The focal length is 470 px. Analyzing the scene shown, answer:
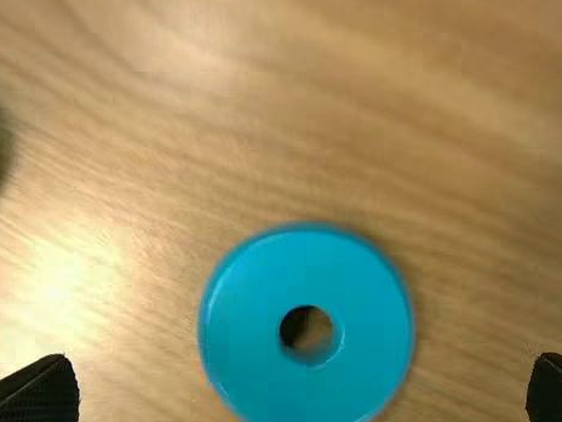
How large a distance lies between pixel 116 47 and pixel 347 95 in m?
0.077

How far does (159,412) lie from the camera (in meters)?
0.146

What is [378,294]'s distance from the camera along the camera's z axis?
0.129 metres

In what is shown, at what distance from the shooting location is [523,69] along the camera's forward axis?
153 mm

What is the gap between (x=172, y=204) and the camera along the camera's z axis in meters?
0.151

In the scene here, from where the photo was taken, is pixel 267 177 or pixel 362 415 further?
pixel 267 177

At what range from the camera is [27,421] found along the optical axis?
0.268ft

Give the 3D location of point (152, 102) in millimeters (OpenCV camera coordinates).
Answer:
(-42, -35, 155)

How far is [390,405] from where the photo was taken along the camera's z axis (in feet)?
0.473

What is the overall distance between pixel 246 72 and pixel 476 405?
12.9cm

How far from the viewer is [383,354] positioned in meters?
0.127

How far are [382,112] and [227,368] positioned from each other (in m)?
0.092

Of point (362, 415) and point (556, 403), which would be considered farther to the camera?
point (362, 415)

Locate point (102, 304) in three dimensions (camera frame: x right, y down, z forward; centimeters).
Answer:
(-5.6, 2.9, 14.9)

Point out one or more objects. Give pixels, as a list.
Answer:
- light blue ring (252, 364)

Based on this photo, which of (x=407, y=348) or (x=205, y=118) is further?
(x=205, y=118)

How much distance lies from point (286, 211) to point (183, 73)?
0.186 feet

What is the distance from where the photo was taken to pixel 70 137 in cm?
15.4
